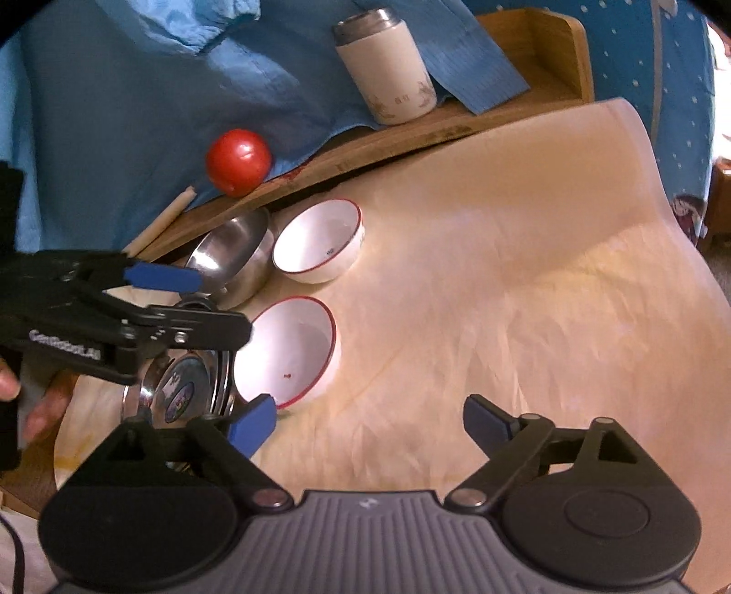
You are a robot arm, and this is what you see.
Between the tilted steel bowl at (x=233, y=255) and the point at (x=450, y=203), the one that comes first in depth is the point at (x=450, y=203).
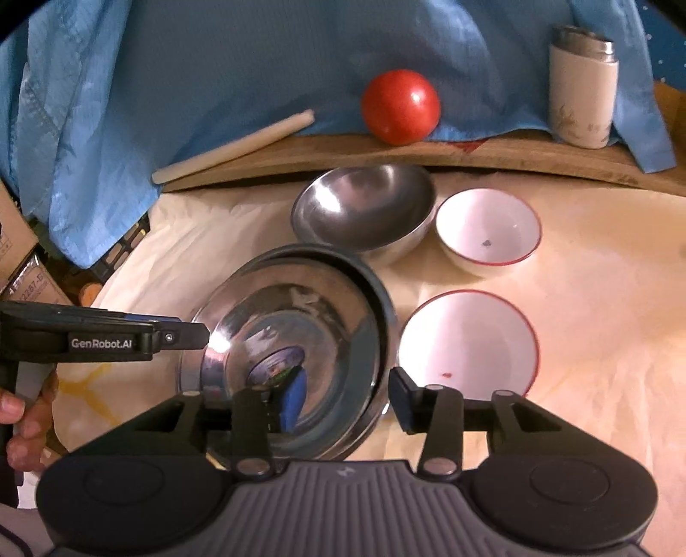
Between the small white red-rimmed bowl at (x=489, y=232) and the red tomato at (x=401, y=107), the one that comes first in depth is the red tomato.
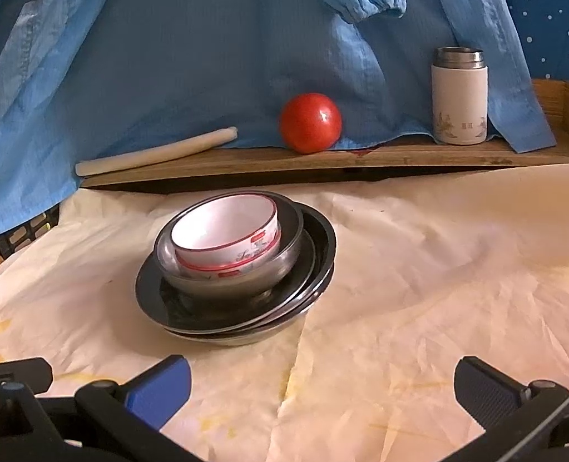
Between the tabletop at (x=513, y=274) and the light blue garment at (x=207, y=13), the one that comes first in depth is the tabletop.
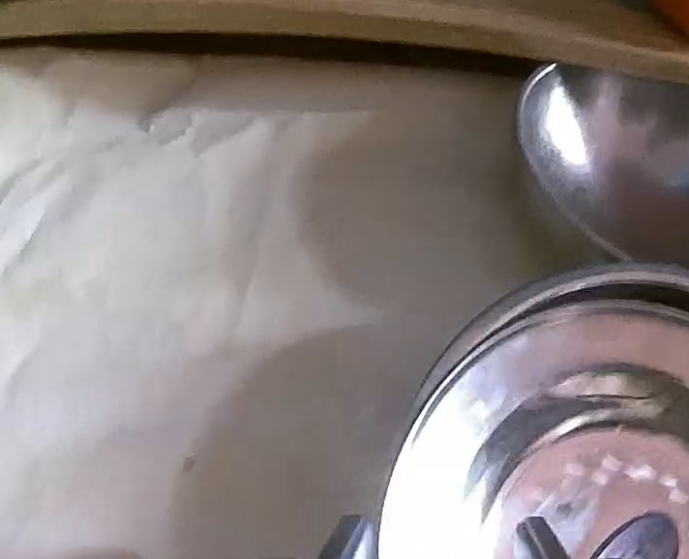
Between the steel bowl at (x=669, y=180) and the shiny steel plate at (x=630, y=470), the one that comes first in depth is the shiny steel plate.
